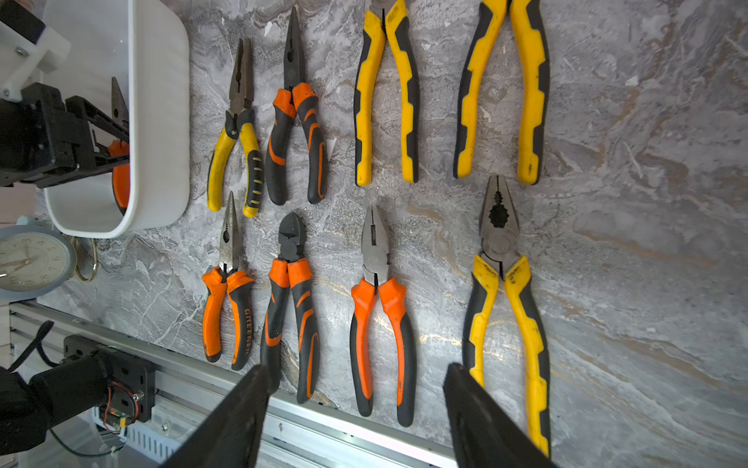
(1) gripper to the yellow pliers at pixel x=538, y=104: go left or go right?
Solution: right
(2) vertical gripper-frame offset to the yellow pliers at pixel x=538, y=104 (cm)? A rough figure will do. Say it as you would aloud.
Solution: up eight centimetres
(3) How far is the yellow pliers at pixel x=538, y=104 from where the picture was taken (cm)? A rough figure will do. Say it as you would aloud.
Solution: sixteen centimetres
